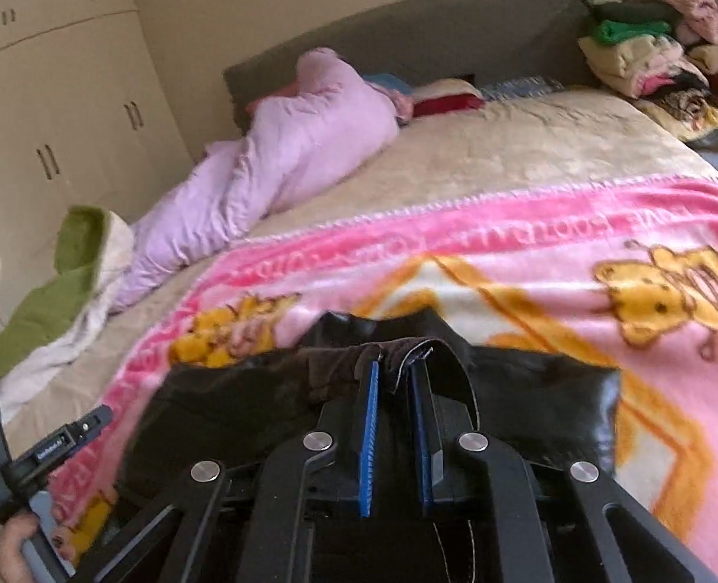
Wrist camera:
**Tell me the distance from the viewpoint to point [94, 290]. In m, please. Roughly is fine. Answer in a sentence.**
Its depth is about 0.68 m.

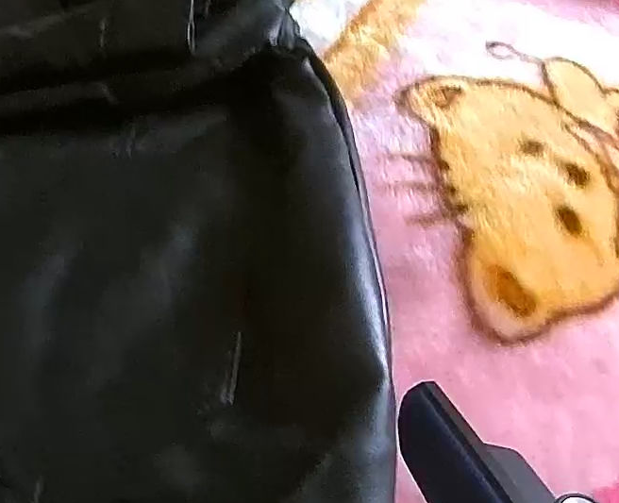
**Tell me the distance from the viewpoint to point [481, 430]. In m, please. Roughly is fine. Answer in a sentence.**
Its depth is about 0.18 m.

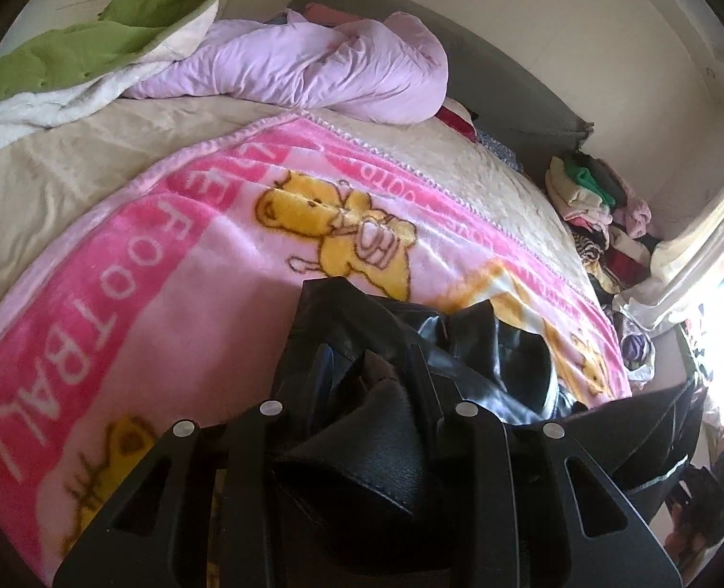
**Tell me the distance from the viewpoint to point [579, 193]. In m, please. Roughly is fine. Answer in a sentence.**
Its depth is about 1.21 m.

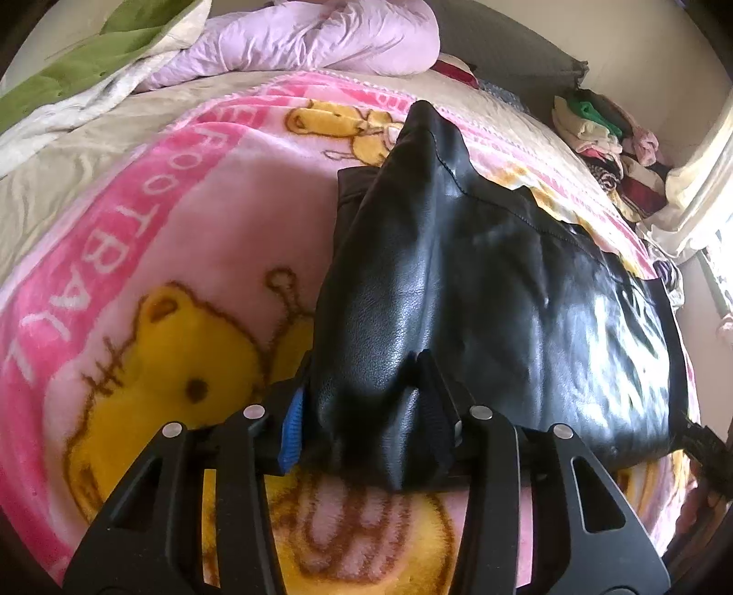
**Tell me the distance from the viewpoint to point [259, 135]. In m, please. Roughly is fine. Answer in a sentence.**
Its depth is about 0.25 m.

